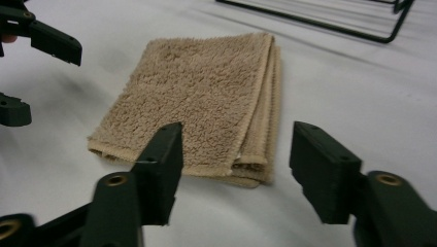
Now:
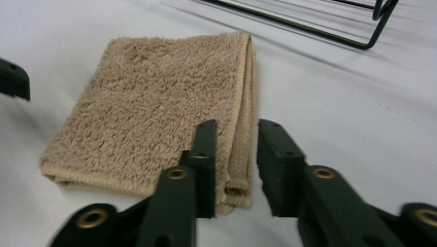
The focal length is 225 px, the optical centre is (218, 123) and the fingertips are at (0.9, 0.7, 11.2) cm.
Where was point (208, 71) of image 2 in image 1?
[232, 70]
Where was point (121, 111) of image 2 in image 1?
[153, 102]
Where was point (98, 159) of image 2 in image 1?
[130, 138]
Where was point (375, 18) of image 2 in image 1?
[395, 12]
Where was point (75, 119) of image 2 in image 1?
[116, 107]
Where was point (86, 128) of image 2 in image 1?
[124, 114]
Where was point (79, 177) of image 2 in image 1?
[112, 152]
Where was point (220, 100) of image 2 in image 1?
[240, 96]
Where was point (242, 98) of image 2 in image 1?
[260, 93]
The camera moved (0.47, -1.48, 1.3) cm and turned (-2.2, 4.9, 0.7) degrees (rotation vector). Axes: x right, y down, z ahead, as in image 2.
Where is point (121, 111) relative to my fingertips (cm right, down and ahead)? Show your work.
Match in image 1: (153, 102)
Lens distortion: small
Corrected for the turn = (153, 102) rotated by (2.2, -4.9, -0.7) degrees = (131, 93)
Parallax in y = 93 - 111 = -18 px
Pixels from centre = 93 - 123 = -30 px
Depth = (focal length * move down - pixels from centre * move ahead) / parallax = (225 * (-1.48) - (-30) * 1.3) / (-18) = (-333 - (-39)) / (-18) = -294 / (-18) = 16.3 cm
Right of the camera = (x - centre x) * depth / focal length = (121 - 218) * 16.3 / 225 = -7.0 cm
Down from the camera = (y - centre y) * depth / focal length = (111 - 123) * 16.3 / 225 = -0.9 cm
Offset = (right, down, depth) - fingertips = (-7.0, -0.9, 16.3) - (0.9, 0.7, 11.2) = (-7.9, -1.6, 5.1) cm
Between the fingers? no
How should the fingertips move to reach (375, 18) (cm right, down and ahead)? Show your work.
Match in image 1: (395, 12)
Lens distortion: small, but the parallax is too slight for a reliable depth
Estimated depth ~ 14.0 cm
Right of the camera = (x - centre x) * depth / focal length = (375 - 218) * 14.0 / 225 = 9.8 cm
Down from the camera = (y - centre y) * depth / focal length = (18 - 123) * 14.0 / 225 = -6.5 cm
Offset = (right, down, depth) - fingertips = (9.8, -6.5, 14.0) - (0.9, 0.7, 11.2) = (8.9, -7.2, 2.8) cm
Between the fingers? no
